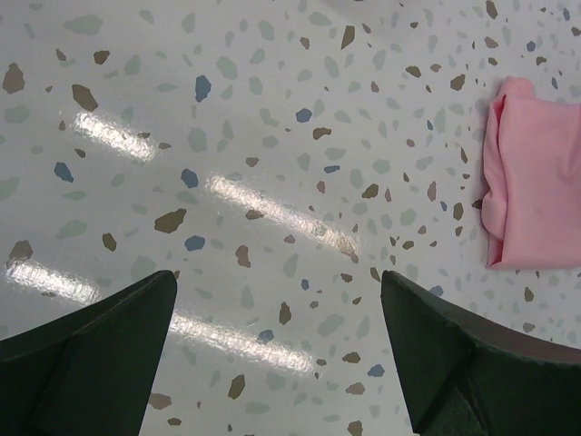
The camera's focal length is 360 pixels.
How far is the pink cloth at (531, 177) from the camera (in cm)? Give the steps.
Real size ≈ 21.7 cm
Endpoints: (531, 83), (531, 268)
Apparent size = 268 - 83 = 185 px
Distance = focal length · real size / apparent size = 360 · 21.7 / 185 = 42.2 cm
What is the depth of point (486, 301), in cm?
39.2
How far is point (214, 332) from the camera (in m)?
0.286
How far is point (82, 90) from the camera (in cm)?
25.2
